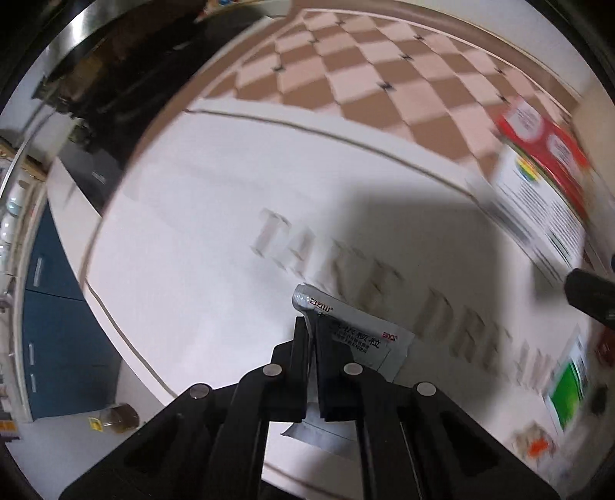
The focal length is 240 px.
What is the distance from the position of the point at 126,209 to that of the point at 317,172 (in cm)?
21.8

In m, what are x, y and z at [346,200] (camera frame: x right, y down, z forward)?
(0.025, -0.043, 0.164)

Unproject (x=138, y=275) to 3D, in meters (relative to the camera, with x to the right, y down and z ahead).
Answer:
(-0.162, 0.013, 0.179)

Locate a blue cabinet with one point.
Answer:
[58, 327]

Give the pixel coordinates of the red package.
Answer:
(546, 142)

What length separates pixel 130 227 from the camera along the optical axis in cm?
19.6

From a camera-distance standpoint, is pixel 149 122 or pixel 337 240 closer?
pixel 337 240

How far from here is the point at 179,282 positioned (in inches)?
6.68

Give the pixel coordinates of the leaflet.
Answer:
[546, 215]

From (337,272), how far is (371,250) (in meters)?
0.027

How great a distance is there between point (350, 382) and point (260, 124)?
0.734ft

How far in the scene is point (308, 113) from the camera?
19.3cm

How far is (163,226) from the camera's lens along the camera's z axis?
0.186 metres

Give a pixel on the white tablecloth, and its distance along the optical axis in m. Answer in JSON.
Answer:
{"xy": [192, 231], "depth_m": 0.178}

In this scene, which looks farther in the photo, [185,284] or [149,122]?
[149,122]

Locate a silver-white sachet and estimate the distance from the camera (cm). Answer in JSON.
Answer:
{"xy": [361, 342], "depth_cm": 12.1}

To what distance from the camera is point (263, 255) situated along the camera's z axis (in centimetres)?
16.3

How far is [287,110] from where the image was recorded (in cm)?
19.8

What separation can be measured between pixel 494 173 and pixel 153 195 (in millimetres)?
327

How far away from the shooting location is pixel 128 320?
0.563ft

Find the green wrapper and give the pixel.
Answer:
(569, 389)

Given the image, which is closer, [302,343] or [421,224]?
[302,343]

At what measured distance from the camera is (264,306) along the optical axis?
0.508ft
